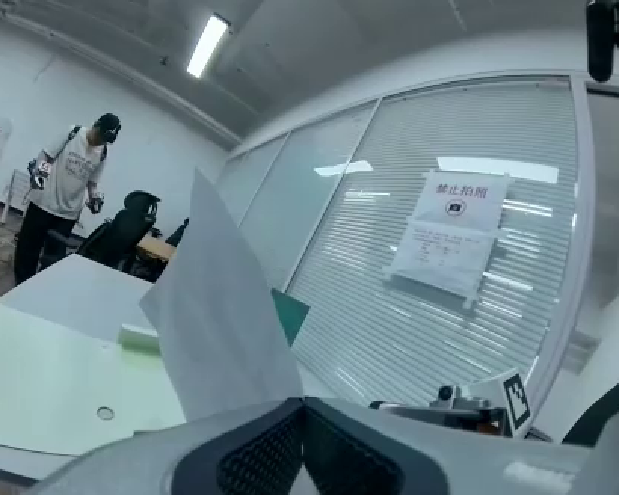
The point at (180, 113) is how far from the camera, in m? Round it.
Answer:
3.81 m.
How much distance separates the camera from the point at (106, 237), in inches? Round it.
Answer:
48 in.
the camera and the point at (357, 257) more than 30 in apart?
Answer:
Yep.
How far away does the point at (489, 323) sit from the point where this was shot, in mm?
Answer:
556 mm.
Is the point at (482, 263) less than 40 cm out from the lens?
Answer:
Nope.
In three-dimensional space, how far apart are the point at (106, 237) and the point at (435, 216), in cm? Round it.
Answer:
186 cm.
